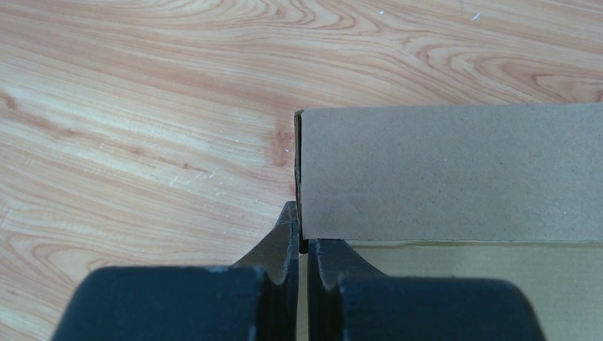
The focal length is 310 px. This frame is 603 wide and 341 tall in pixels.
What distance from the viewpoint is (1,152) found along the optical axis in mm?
222

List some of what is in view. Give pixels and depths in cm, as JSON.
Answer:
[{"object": "paper box", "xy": [449, 170], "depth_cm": 9.8}]

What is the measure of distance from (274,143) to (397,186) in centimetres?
12.2

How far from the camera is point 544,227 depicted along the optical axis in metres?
0.091

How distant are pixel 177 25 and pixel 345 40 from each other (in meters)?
0.126

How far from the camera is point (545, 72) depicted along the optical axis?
201mm

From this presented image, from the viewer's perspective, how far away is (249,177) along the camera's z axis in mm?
205

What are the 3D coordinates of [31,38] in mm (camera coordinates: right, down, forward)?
(-213, -105, 236)

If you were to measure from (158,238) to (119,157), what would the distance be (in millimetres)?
65

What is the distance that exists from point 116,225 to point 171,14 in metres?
0.159

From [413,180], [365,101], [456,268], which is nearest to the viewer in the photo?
[413,180]

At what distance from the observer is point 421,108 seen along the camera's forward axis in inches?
4.18

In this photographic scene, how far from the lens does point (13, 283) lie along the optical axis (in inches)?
8.12

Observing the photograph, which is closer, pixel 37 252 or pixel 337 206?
pixel 337 206

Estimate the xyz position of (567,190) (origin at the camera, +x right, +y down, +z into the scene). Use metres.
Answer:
(0.079, 0.005, 0.093)

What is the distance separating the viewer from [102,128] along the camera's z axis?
0.219 m

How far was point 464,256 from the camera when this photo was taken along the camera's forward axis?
186 mm

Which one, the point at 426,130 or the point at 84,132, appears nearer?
the point at 426,130
